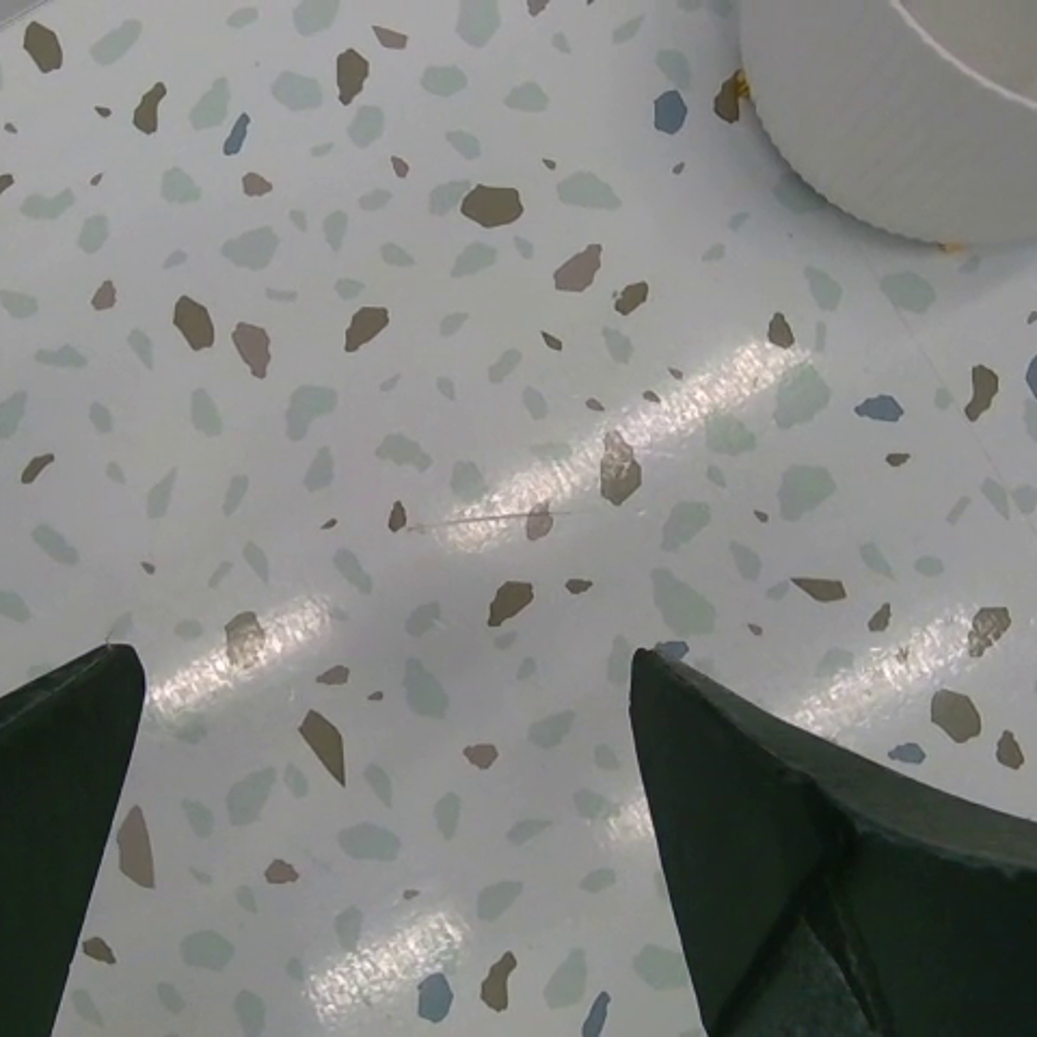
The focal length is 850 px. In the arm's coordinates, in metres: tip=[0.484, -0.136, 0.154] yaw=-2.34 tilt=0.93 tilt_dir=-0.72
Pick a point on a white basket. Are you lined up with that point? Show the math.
White basket: at (945, 119)
Spot straight below the gripper: (427, 634)
Gap right in the image ~ 0.137 m
Gap up in the image ~ 0.132 m
Image right, in the arm's axes = (cos(yaw), sin(yaw)) = (cos(-2.34), sin(-2.34)) = (-0.696, -0.718)
Image up, in the arm's axes = (-sin(yaw), cos(yaw)) = (0.718, -0.696)
Move = gap right * image right + gap up * image up = 0.137 * (-0.696, -0.718) + 0.132 * (0.718, -0.696) = (-0.001, -0.190) m
Goal = tip + move = (0.484, -0.136) + (-0.001, -0.190) = (0.483, -0.326) m
Distance to move = sqrt((-0.001)**2 + (-0.190)**2) = 0.190 m
Lined up (within 0.02 m)? 0.190 >= 0.02, so no
